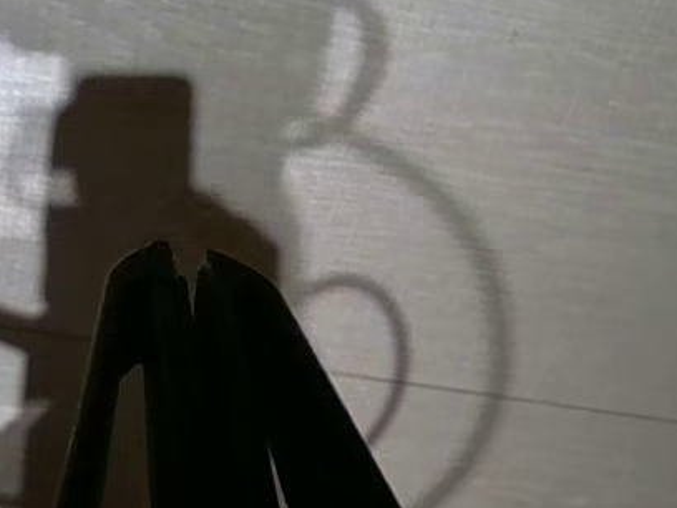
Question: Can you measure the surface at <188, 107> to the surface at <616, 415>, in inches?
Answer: 10 inches.

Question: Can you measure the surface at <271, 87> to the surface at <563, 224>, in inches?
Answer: 6 inches.

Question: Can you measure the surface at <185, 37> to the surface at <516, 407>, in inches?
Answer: 10 inches.

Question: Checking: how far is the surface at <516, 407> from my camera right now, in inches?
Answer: 21 inches.

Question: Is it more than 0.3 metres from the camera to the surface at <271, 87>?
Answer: Yes.

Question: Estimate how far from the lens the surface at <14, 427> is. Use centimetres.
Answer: 50 centimetres.

